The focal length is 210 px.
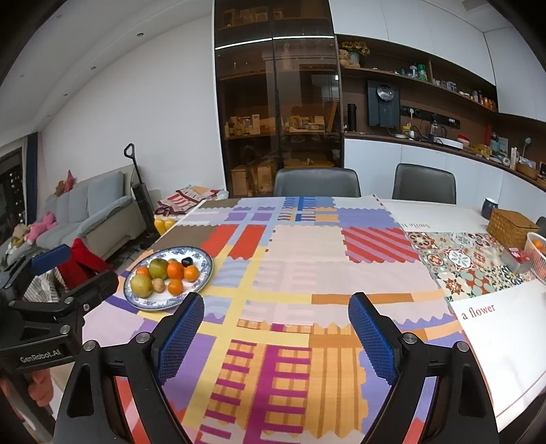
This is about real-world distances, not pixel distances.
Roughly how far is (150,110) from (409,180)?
2254 millimetres

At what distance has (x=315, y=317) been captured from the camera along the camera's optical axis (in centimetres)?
32.1

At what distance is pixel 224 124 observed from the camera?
1337mm

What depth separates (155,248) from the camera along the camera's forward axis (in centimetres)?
54.2

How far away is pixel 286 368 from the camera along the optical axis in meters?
0.244

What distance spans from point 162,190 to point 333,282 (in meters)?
2.124

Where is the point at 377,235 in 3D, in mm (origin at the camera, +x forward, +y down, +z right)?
(539, 0, 282)

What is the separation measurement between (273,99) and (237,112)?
344 mm

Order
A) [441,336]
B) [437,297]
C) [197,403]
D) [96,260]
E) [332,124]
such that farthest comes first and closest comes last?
[332,124], [96,260], [437,297], [441,336], [197,403]

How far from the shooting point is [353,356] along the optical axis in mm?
248

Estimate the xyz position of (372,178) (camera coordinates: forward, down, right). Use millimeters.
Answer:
(1234, -374, 623)

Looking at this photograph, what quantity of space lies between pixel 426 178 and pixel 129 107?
2665 mm

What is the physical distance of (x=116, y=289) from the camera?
4.74 inches

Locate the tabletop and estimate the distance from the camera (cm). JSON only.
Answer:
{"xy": [307, 266], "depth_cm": 44.2}

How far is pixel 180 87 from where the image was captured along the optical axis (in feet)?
4.704

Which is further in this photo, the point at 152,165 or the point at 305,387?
the point at 152,165

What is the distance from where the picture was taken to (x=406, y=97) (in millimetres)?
1225

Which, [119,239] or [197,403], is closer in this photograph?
[197,403]
